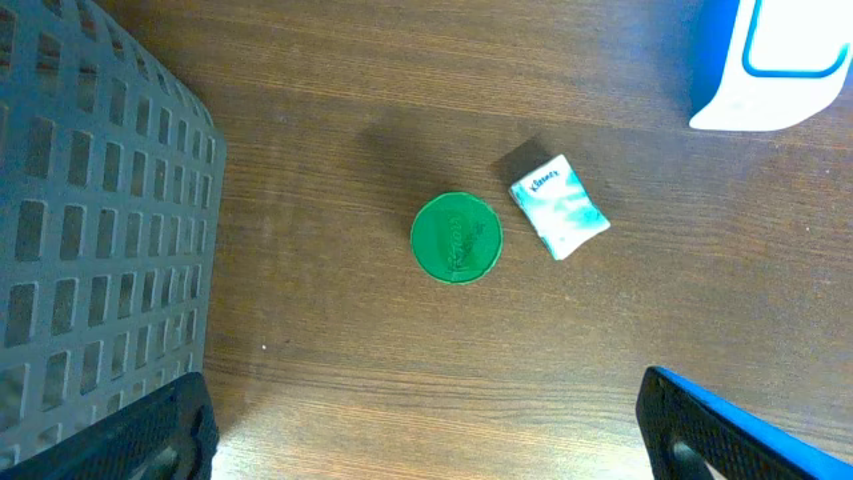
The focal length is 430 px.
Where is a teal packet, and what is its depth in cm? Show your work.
Pixel: (549, 194)
Opposite edges: (535, 171), (583, 243)
Apparent span = sqrt((583 - 535)^2 + (243 - 171)^2) = 87 px
Real span ≈ 7.2 cm
Depth = focal length * real span / apparent span = 430 * 7.2 / 87 = 35.6 cm
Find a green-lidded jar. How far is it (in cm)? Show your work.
Pixel: (457, 232)
Opposite edges: (456, 192), (456, 283)
Apparent span = 283 - 192 = 91 px
Real span ≈ 6.5 cm
Depth = focal length * real span / apparent span = 430 * 6.5 / 91 = 30.7 cm
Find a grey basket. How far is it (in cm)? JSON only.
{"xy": [113, 146], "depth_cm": 24.1}
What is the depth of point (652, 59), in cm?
39.2
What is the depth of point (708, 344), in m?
0.38
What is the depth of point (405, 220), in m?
0.40
